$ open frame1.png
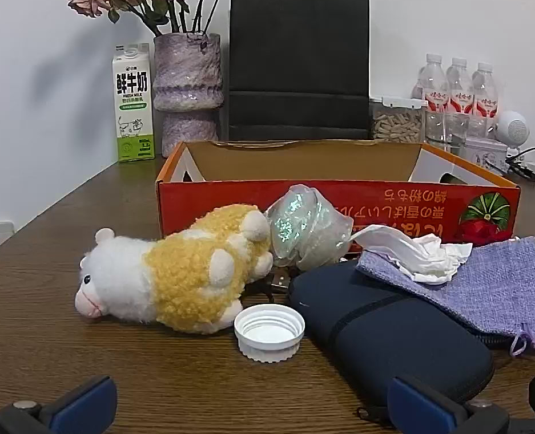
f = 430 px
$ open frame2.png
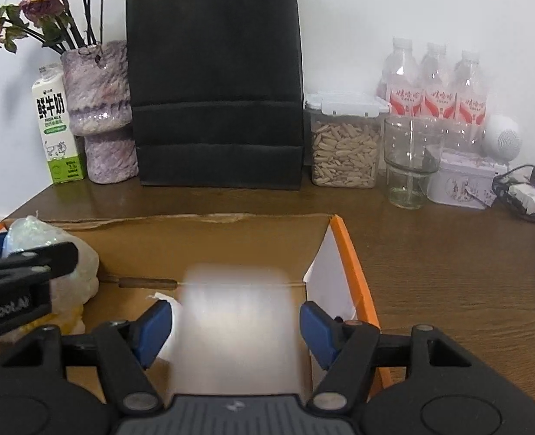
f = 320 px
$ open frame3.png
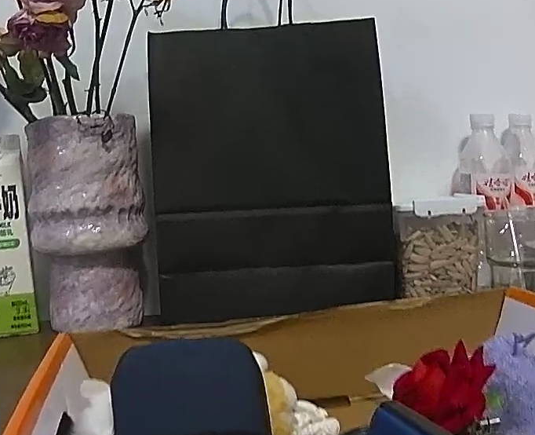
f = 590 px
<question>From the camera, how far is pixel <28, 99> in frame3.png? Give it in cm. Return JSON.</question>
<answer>{"estimate_cm": 58.4}</answer>
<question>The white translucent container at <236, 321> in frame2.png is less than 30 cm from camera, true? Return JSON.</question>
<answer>{"estimate": true}</answer>
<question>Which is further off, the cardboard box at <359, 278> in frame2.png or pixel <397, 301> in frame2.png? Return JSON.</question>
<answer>{"estimate": "pixel <397, 301> in frame2.png"}</answer>
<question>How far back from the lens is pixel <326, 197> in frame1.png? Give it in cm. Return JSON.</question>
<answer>{"estimate_cm": 33.7}</answer>
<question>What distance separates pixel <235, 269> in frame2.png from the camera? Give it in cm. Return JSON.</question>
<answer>{"estimate_cm": 26.9}</answer>
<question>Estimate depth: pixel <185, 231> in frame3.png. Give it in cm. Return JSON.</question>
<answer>{"estimate_cm": 61.6}</answer>
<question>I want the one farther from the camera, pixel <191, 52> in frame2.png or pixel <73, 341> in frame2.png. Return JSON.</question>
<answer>{"estimate": "pixel <191, 52> in frame2.png"}</answer>
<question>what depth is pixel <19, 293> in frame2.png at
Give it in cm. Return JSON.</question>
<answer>{"estimate_cm": 8.5}</answer>
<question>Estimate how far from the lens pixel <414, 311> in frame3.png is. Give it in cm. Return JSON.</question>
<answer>{"estimate_cm": 41.0}</answer>
